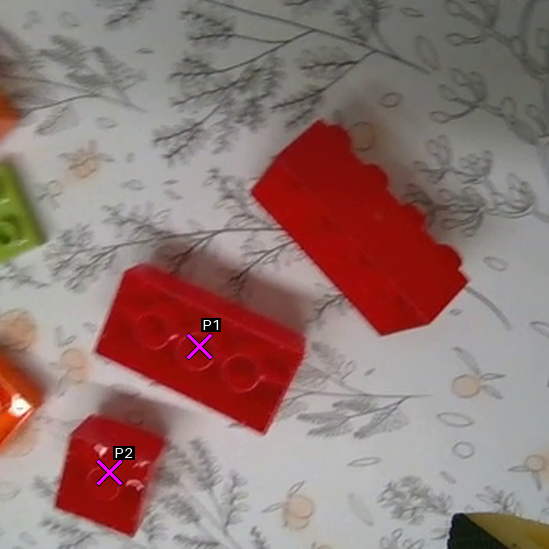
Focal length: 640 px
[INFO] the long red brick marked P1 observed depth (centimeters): 20.8
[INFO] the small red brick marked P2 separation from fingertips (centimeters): 13.6
